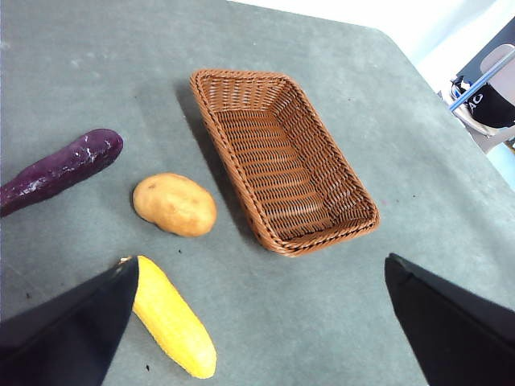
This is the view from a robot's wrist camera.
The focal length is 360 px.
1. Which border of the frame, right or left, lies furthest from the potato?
Right.
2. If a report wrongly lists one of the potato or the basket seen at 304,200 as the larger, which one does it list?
The potato.
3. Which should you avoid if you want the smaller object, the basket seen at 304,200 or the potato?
The basket.
